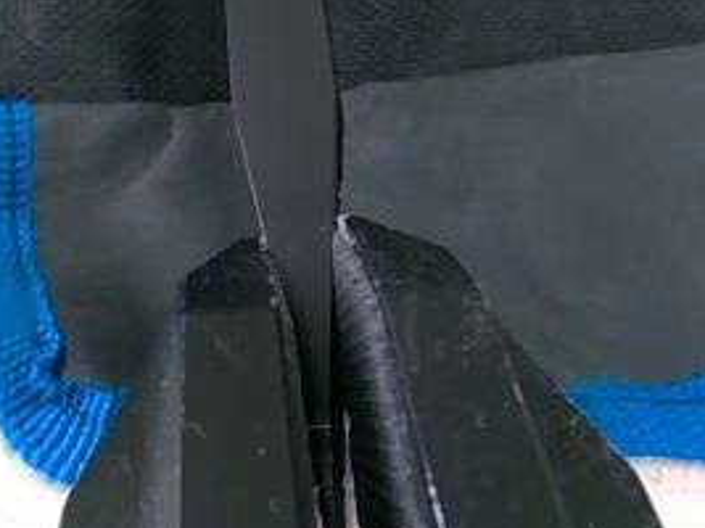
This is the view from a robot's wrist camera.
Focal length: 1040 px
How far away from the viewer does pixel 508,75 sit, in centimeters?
Approx. 14.7 centimeters

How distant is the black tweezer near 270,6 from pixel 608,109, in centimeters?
Approx. 5.7 centimeters

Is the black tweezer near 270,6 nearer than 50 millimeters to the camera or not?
No

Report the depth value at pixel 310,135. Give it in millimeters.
Approx. 107 millimeters

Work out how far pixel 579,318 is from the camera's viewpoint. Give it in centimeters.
Approx. 14.3 centimeters

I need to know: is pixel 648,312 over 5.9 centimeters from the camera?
Yes

